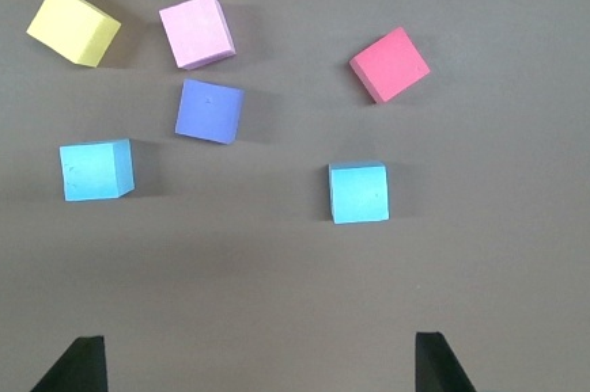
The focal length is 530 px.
what sideways move puts the gripper in line with the purple block at [210, 112]? No need to be exact.
Answer: 0.08 m to the left.
what sideways move puts the gripper in line with the pink block at [197, 33]? No need to be exact.
Answer: 0.09 m to the left.
Compute the depth of the purple block at [210, 112] in camera coordinates. No need to be exact.
Answer: 0.57 m.
Quick check: fingertips to the pink block at [197, 33], along the approach axis, how far? No need to be exact.
Answer: 0.41 m.
